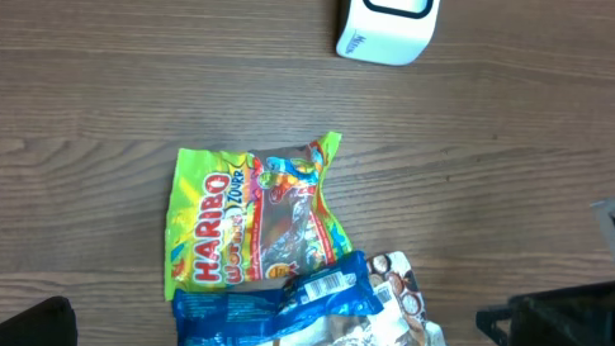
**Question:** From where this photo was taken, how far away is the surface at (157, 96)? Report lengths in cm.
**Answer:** ~40.2 centimetres

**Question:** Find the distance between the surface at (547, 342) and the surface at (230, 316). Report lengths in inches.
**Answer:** ~12.4 inches

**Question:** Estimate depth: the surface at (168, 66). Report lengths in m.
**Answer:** ~0.408 metres

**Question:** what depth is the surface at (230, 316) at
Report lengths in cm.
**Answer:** ~35.9 centimetres

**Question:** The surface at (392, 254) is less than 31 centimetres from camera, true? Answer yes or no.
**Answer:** no

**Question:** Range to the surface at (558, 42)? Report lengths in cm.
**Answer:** ~52.1 centimetres

